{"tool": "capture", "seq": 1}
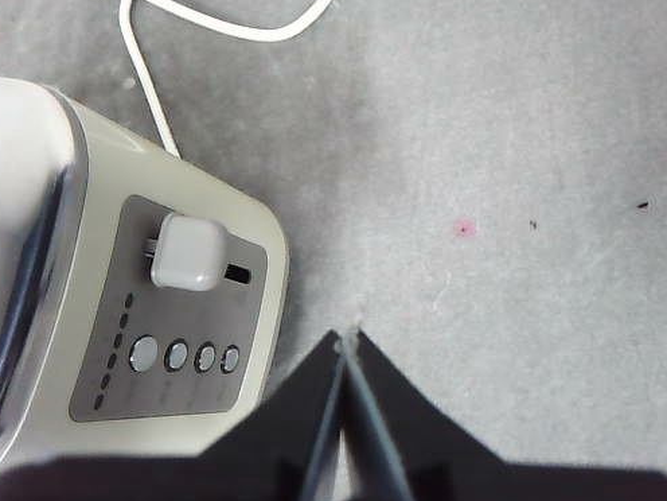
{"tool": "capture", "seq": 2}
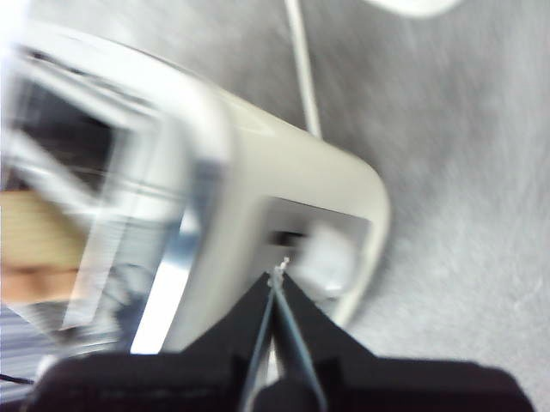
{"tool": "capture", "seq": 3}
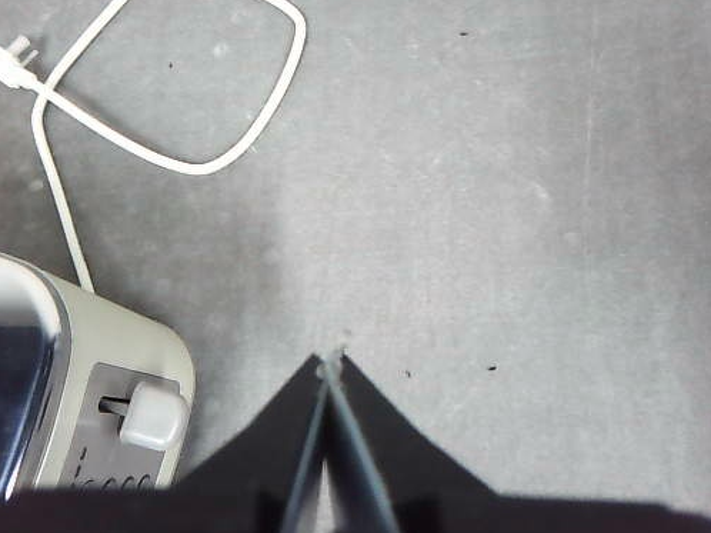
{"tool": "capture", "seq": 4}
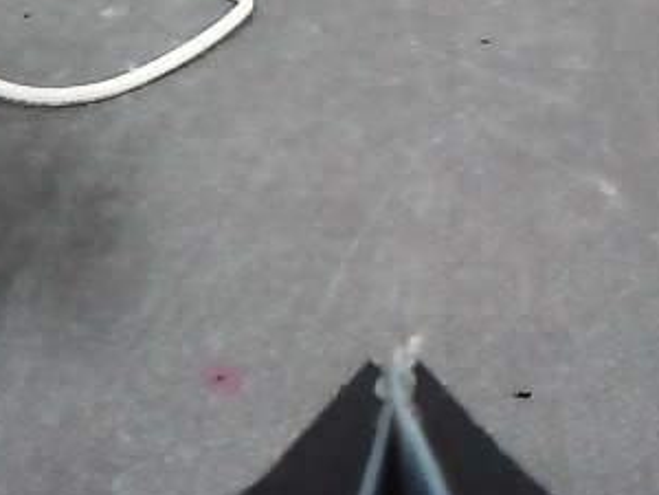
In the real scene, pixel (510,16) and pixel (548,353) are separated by 25.8 cm, point to point.
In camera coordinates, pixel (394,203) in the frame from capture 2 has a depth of 28.4 cm.
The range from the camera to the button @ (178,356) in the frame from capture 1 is 26.2 cm.
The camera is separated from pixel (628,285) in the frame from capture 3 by 42.2 cm.
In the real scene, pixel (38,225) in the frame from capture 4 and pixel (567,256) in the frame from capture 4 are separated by 18.7 cm, point to point.
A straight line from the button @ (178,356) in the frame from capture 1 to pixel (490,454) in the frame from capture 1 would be 19.9 cm long.
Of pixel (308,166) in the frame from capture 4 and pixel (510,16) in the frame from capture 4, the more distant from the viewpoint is pixel (510,16) in the frame from capture 4.
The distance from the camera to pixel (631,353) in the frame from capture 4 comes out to 30.8 cm.
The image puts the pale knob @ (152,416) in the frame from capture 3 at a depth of 27.9 cm.
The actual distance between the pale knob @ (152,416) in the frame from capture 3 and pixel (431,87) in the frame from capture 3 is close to 31.0 cm.
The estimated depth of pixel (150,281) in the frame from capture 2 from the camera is 15.3 cm.
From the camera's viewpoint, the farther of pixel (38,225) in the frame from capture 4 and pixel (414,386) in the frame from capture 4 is pixel (38,225) in the frame from capture 4.
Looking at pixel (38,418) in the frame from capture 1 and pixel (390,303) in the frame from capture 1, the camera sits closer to pixel (38,418) in the frame from capture 1.
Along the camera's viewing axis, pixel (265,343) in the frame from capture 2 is 10.2 cm out.
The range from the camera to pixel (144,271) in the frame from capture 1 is 24.0 cm.
